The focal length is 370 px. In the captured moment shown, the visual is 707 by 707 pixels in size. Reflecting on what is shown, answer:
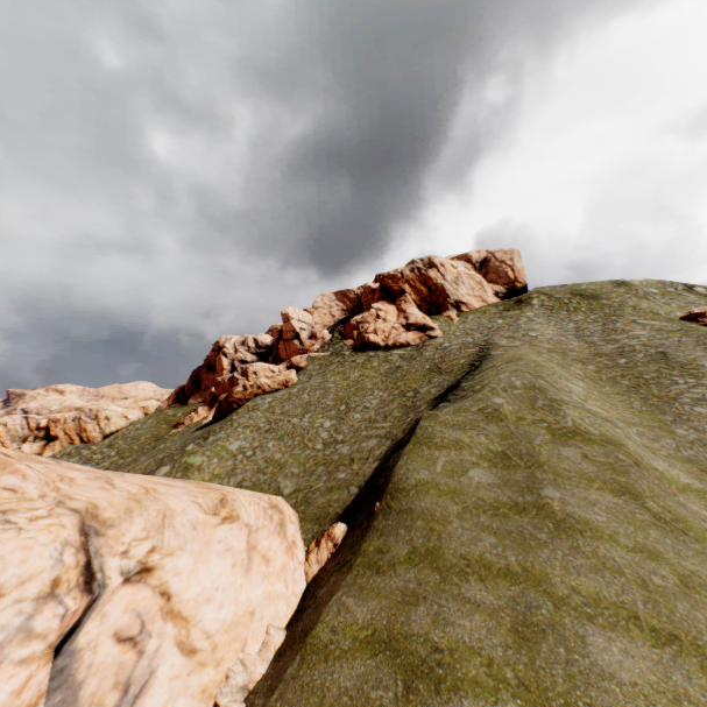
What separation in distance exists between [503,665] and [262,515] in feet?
31.5

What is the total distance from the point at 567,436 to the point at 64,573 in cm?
1944

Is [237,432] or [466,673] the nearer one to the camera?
[466,673]

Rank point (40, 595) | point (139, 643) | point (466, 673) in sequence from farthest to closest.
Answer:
point (139, 643)
point (466, 673)
point (40, 595)

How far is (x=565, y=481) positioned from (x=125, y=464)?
4740 cm

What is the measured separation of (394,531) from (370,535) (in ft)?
3.13

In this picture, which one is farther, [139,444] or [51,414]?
[51,414]

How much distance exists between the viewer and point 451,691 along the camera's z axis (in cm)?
805

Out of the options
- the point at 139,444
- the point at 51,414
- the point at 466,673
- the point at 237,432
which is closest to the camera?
the point at 466,673

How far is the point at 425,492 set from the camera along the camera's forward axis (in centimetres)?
1531

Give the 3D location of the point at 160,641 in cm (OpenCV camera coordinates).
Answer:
(-489, 729, 946)

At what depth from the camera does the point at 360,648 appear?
9.63 meters

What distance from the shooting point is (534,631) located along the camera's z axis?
30.0 ft

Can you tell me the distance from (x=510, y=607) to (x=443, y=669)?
255 centimetres

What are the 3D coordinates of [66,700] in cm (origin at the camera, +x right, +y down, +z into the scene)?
(-592, 718, 772)

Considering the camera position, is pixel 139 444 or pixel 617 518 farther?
pixel 139 444

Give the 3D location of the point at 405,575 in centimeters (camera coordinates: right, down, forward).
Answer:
(166, 706, 1183)

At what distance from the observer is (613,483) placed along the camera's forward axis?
1504 centimetres

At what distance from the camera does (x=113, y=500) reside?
10702mm

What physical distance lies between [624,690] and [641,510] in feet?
25.6

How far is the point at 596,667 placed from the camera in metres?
8.21

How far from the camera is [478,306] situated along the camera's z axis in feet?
194

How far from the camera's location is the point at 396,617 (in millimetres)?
10240
